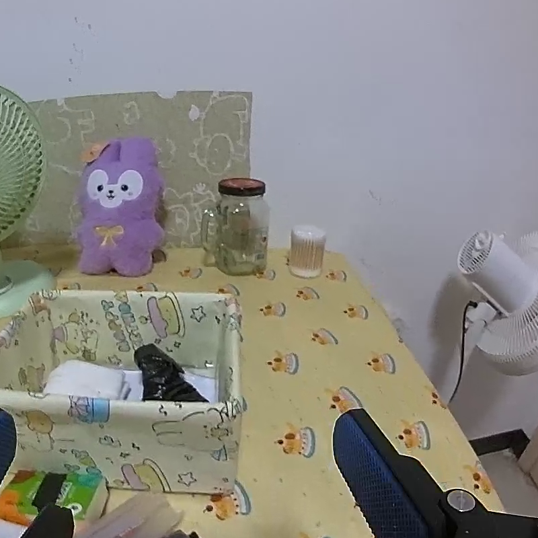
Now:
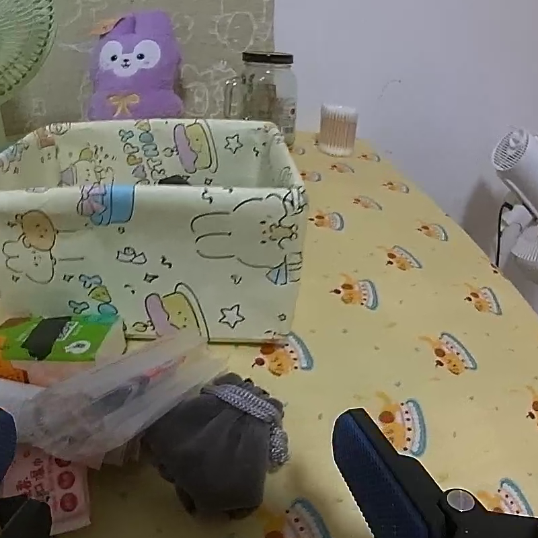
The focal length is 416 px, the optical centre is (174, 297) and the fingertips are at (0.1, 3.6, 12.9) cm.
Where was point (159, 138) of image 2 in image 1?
[135, 309]
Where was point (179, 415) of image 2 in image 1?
out of view
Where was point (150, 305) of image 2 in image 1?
[125, 471]
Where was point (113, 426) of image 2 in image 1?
out of view
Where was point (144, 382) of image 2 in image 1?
out of view
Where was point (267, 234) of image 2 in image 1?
[209, 433]
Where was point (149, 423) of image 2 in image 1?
out of view
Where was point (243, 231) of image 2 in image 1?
[190, 431]
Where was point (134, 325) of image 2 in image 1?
[114, 481]
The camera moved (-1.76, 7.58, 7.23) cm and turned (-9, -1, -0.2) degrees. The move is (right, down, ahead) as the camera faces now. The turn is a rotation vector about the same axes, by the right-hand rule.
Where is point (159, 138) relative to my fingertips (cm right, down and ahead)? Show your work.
Same point in image 1: (135, 309)
Lens distortion: too large to triangulate
Depth by eye ≈ 31.3 cm
Right of the camera ≈ -1.2 cm
Down from the camera ≈ -12.6 cm
Offset = (right, down, depth) - fingertips = (-1.2, -12.6, 31.3) - (0.1, 3.6, 12.9) = (-1.3, -16.2, 18.4) cm
Would the fingertips close on that exact spot? no
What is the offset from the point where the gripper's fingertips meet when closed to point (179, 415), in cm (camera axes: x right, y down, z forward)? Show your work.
Same point in image 1: out of view, so can't triangulate
Depth by eye ≈ 16.4 cm
Right of the camera = (x - centre x) · depth / focal length = (179 - 174) · 16.4 / 416 = 0.2 cm
Down from the camera = (y - centre y) · depth / focal length = (415 - 297) · 16.4 / 416 = 4.7 cm
Offset = (right, down, depth) - fingertips = (0.2, 4.7, 16.4) - (0.1, 3.6, 12.9) = (0.1, 1.1, 3.5) cm
Would the fingertips close on that exact spot? no
